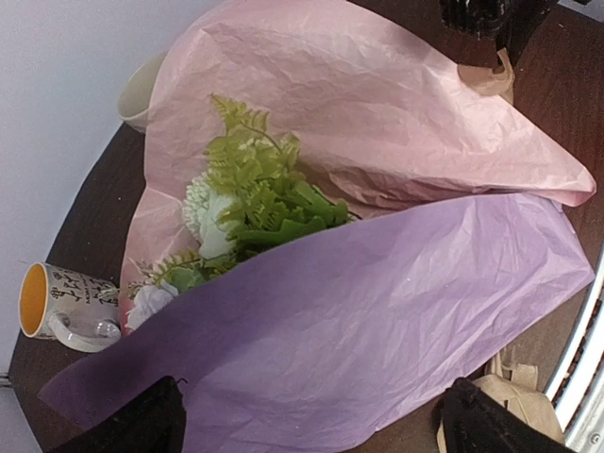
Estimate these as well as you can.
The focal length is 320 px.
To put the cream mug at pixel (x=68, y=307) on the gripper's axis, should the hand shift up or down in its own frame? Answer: down
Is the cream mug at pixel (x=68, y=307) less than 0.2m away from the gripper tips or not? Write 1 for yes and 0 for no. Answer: 0
